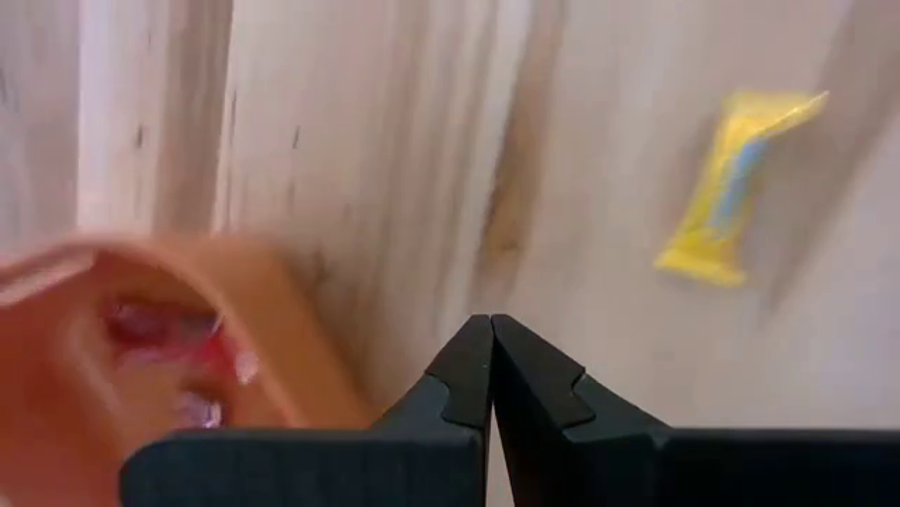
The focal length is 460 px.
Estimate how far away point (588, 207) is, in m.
0.16
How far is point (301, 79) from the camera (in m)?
0.14
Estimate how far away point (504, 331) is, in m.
0.10
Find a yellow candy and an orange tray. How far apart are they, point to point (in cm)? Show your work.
Yellow candy: pixel (698, 254), depth ≈ 16.1 cm
Orange tray: pixel (89, 406), depth ≈ 16.5 cm
Offset in the image plane ≈ 22.7 cm
Depth offset = 16.5 − 16.1 = 0.4 cm
Straight-line distance = √(offset in the image plane² + depth offset²) = √(22.7² + 0.4²) = 22.7 cm
